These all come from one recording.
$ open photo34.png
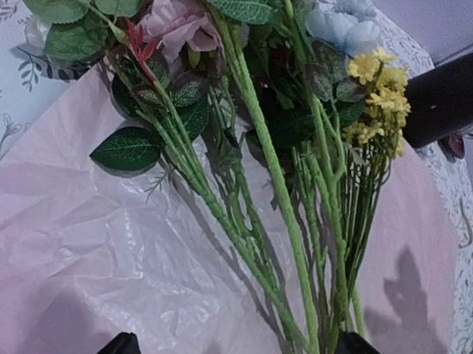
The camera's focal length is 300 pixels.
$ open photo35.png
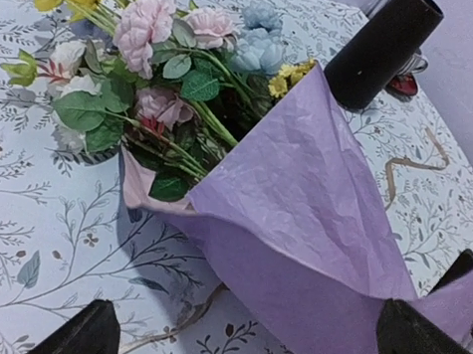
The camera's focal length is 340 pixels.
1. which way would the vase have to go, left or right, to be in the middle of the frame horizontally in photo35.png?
left
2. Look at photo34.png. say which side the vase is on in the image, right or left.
right
